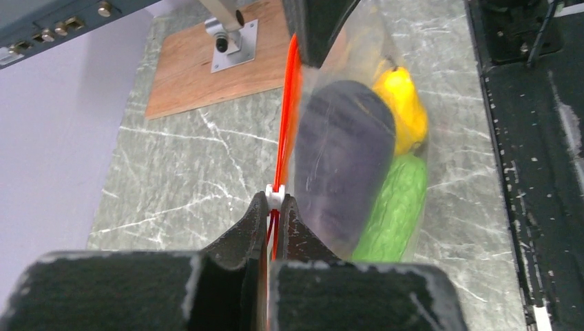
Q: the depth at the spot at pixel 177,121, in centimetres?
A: ~60.1 centimetres
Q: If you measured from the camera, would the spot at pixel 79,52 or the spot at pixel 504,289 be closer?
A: The spot at pixel 504,289
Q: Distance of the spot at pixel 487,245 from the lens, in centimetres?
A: ~31.6 centimetres
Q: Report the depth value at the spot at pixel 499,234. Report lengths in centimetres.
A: ~31.5 centimetres
